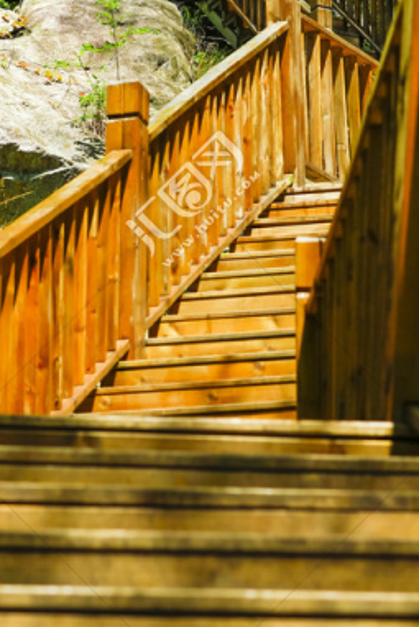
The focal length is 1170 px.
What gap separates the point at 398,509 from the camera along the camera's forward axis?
234cm

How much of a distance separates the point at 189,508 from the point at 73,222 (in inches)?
130

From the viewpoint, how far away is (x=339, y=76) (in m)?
10.1

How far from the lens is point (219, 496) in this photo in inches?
89.0

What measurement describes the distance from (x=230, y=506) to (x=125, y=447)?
65 cm

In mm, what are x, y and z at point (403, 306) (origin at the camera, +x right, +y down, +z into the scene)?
(500, -21, 3042)

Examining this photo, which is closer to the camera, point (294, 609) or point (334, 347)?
point (294, 609)

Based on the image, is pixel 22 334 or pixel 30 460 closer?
pixel 30 460

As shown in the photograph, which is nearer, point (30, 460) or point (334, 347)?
point (30, 460)

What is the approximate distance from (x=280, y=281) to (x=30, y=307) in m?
2.89

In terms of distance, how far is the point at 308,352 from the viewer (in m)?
5.34

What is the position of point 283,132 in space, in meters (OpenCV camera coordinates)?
(0.60, -1.46, 9.33)

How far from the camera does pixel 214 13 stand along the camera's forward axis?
14857 mm

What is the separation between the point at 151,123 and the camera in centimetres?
666

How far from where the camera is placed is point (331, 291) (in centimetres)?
484

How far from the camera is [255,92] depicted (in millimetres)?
8628

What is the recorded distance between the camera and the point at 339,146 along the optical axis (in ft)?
33.0

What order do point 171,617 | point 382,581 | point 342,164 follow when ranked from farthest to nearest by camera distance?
point 342,164 > point 382,581 > point 171,617

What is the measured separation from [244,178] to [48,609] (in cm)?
697

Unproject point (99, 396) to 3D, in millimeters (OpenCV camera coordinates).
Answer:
(-568, 421, 6095)

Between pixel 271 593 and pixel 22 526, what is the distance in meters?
0.58

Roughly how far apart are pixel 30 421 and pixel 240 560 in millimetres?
982

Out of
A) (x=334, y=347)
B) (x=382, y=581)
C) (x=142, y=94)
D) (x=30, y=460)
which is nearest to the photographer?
(x=382, y=581)
